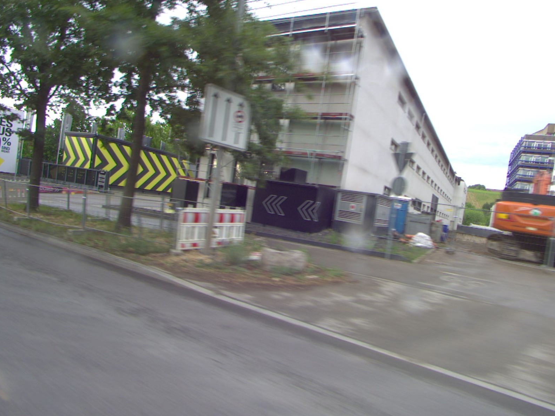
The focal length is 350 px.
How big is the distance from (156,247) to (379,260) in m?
6.51

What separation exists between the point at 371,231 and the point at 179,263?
10.4 meters

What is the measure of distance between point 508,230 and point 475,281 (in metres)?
6.63

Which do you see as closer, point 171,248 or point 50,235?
point 171,248

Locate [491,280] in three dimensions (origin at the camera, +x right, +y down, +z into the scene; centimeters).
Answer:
(588, 190, 906)

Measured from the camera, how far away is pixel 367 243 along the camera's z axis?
47.4 feet

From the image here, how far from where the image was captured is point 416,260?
35.9ft

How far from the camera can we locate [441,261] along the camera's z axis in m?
11.7

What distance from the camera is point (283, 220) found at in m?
16.6

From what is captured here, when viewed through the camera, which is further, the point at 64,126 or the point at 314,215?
the point at 64,126

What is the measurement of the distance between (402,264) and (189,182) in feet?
45.0

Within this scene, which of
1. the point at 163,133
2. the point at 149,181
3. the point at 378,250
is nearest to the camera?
the point at 378,250

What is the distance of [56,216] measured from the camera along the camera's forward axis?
14.2 m

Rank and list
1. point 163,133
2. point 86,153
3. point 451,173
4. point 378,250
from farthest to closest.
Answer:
point 163,133 > point 451,173 > point 86,153 > point 378,250

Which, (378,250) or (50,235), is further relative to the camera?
(378,250)

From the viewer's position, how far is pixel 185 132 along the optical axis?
39.8 ft

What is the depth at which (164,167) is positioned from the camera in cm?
5047

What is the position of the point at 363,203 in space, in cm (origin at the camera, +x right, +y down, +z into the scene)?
(409, -22, 1614)

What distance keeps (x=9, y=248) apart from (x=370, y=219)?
1292 centimetres

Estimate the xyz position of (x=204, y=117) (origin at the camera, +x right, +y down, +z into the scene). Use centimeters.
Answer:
(-162, -196, 800)

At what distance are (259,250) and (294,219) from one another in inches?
286

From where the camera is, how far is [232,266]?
775 centimetres

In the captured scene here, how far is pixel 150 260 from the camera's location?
7.53 meters
